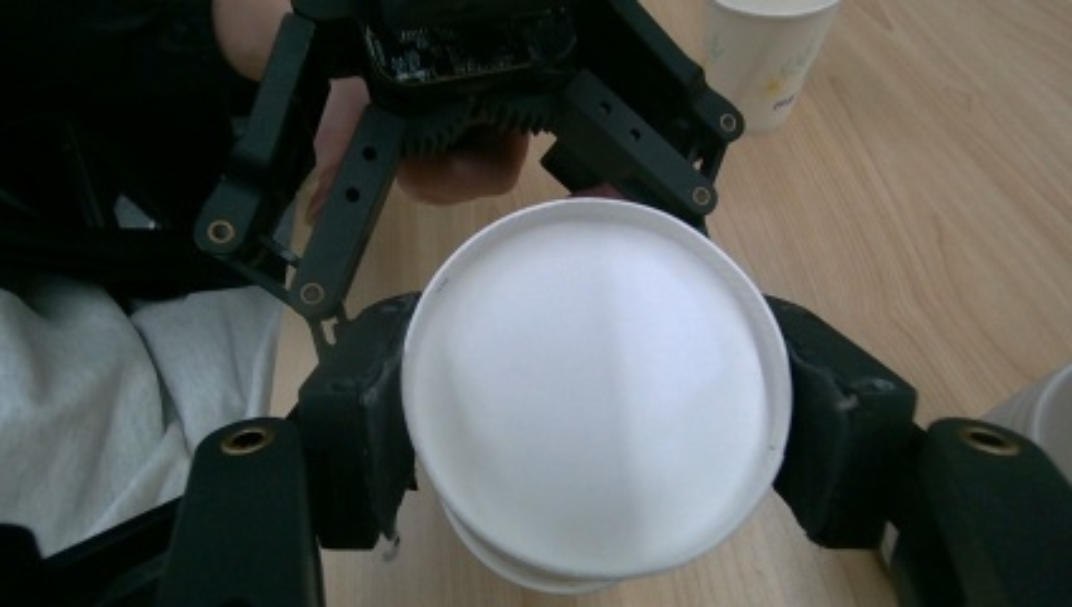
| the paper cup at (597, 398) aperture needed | 5 centimetres |
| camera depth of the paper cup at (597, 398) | 8 centimetres |
